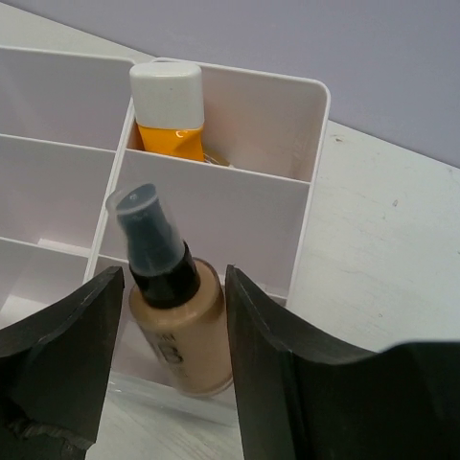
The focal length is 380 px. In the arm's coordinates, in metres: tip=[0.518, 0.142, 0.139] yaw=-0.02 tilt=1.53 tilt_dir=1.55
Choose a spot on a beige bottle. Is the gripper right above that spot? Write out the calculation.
Beige bottle: at (180, 331)
Where the gripper would land: (172, 277)
Error right in the image ≈ 0.004 m
Error up in the image ≈ -0.024 m
Image right, in the arm's axes = (cos(yaw), sin(yaw)) = (cos(-0.02), sin(-0.02)) = (1.000, -0.020)
Image up, in the arm's axes = (-sin(yaw), cos(yaw)) = (0.020, 1.000)
Move = error right × image right + error up × image up = 0.004 × (1.000, -0.020) + (-0.024) × (0.020, 1.000) = (0.004, -0.024) m
New position = tip + move = (0.518, 0.142) + (0.004, -0.024) = (0.522, 0.118) m
Length of the move = √(0.004² + (-0.024)²) = 0.024 m
Lined up (within 0.02 m)? 0.024 ≥ 0.02, so no
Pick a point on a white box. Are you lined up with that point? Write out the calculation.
White box: at (303, 134)
Where the gripper would land: (172, 277)
Error right in the image ≈ 0.069 m
Error up in the image ≈ 0.091 m
Image right, in the arm's axes = (cos(yaw), sin(yaw)) = (cos(-0.02), sin(-0.02)) = (1.000, -0.020)
Image up, in the arm's axes = (-sin(yaw), cos(yaw)) = (0.020, 1.000)
Move = error right × image right + error up × image up = 0.069 × (1.000, -0.020) + 0.091 × (0.020, 1.000) = (0.071, 0.090) m
New position = tip + move = (0.518, 0.142) + (0.071, 0.090) = (0.589, 0.232) m
Length of the move = √(0.071² + 0.090²) = 0.115 m
Lined up (within 0.02 m)? 0.115 ≥ 0.02, so no
